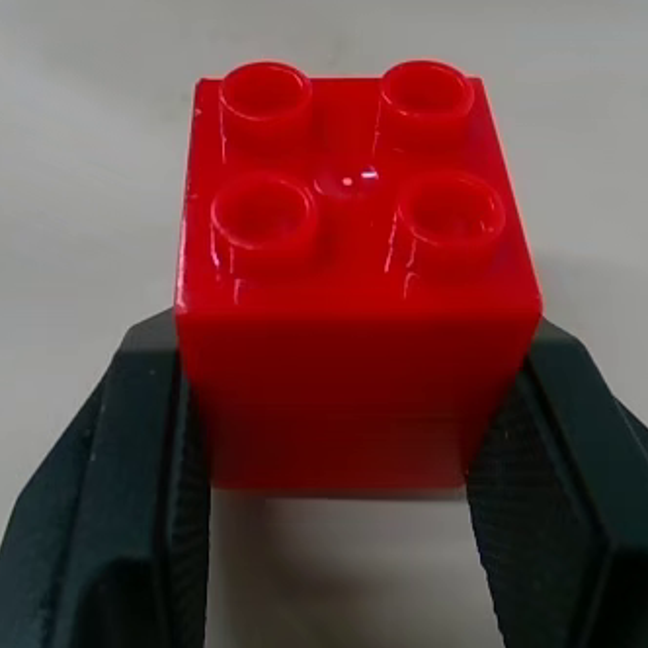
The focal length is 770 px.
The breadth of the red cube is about 1.2 inches.
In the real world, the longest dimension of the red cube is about 1.8 inches.
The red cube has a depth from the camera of 2.6 inches.
